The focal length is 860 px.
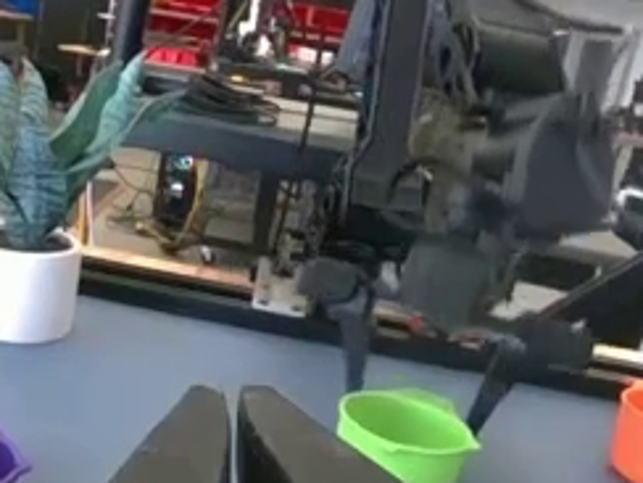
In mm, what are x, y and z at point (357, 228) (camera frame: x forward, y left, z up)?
(761, -27, 11)

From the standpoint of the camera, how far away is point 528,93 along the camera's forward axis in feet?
1.948

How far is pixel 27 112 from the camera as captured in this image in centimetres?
62.0

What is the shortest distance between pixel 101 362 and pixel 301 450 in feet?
1.830

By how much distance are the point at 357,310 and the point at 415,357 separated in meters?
0.218

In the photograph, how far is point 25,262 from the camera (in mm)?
603

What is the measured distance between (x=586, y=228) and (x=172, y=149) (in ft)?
2.318

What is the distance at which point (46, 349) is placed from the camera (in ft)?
2.008

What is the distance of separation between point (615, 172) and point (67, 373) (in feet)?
1.247

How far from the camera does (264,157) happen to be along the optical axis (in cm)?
109.9

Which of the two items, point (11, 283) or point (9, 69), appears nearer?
point (11, 283)

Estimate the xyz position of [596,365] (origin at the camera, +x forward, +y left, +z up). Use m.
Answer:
(0.848, -0.248, -0.116)

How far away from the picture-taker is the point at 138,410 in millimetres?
552

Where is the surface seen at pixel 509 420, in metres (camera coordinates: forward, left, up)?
(0.691, -0.140, -0.139)

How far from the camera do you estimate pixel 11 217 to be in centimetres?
63.1

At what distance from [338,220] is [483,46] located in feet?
0.743

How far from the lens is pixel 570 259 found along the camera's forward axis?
1145 millimetres

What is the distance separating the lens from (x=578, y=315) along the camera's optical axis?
79.0cm
